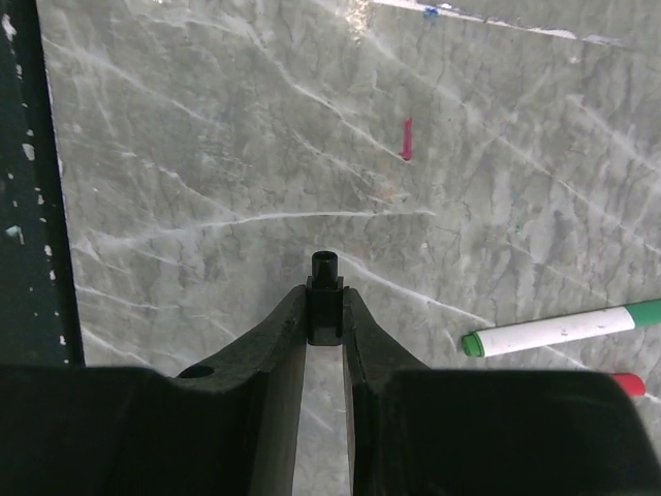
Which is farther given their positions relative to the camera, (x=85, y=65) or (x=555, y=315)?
(x=555, y=315)

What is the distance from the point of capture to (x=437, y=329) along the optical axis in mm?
205

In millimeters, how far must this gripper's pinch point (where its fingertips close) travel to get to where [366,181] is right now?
51

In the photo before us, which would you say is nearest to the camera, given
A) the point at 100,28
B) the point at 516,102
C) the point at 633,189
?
the point at 100,28

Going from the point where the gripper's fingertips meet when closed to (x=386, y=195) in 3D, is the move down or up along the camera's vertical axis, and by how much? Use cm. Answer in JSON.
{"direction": "up", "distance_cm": 4.0}

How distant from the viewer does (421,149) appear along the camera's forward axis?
0.166m

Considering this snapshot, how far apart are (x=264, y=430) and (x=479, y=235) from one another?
0.493 ft

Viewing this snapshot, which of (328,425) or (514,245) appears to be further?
(328,425)

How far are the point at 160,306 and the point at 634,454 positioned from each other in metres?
0.175

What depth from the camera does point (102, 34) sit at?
13.2 cm

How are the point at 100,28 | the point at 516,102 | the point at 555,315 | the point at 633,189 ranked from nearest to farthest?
1. the point at 100,28
2. the point at 516,102
3. the point at 633,189
4. the point at 555,315

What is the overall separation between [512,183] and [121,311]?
0.587 feet

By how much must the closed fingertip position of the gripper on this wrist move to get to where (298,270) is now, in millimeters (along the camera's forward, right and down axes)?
(29, -12, -8)

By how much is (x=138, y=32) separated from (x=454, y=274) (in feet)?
0.525

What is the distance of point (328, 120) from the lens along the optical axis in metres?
0.155

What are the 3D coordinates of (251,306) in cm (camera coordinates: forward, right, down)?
(18.2, -3.9, 2.7)

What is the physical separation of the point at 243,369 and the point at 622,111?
191mm

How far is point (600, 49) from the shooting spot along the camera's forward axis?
162 mm

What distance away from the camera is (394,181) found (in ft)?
0.556

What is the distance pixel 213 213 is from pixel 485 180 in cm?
11.6

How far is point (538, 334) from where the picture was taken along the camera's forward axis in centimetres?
20.8

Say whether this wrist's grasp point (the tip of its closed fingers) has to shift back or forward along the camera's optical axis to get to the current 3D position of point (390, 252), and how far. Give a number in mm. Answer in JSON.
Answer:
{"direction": "forward", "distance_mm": 34}

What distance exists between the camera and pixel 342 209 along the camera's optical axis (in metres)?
0.171

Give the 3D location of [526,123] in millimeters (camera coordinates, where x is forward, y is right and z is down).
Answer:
(169, 79, -51)

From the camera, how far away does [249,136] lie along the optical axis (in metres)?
0.153

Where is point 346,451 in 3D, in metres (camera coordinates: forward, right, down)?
(0.229, 0.005, 0.116)

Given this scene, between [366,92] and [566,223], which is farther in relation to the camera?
[566,223]
